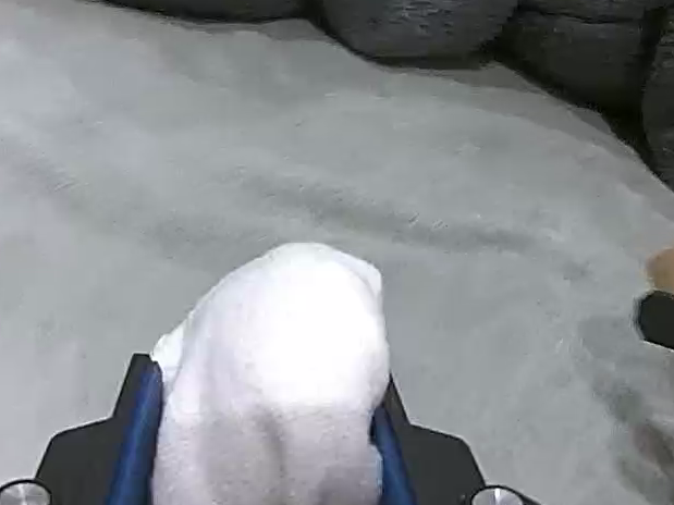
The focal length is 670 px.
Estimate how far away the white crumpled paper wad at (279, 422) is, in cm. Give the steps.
Real size ≈ 3.4 cm
Endpoints: (161, 418), (370, 426)
Size in pixels = √((370 − 161)² + (426 − 418)²) = 209 px
Depth = focal length × real size ÷ size in pixels = 670 × 3.4 ÷ 209 = 10.9 cm
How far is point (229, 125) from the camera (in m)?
0.313
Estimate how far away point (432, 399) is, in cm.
22.4
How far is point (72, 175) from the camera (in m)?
0.269
